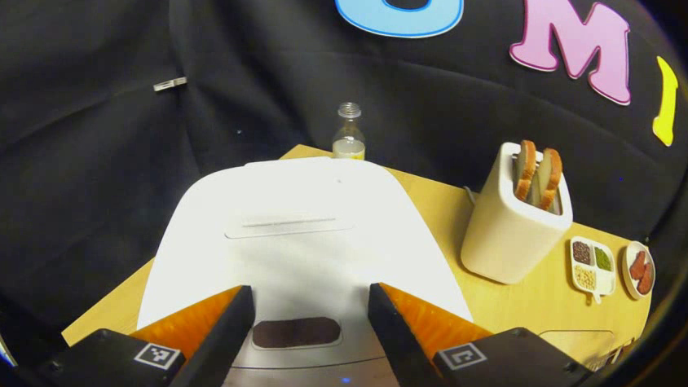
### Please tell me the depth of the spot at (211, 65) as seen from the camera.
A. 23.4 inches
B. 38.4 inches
A

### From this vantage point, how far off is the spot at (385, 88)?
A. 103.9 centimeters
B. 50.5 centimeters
B

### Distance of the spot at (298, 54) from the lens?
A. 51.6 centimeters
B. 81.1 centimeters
A

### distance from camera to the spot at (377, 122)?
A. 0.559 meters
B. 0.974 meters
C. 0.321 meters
A

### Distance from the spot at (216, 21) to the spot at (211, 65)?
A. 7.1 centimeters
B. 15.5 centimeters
B

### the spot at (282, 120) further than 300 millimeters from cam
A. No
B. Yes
B

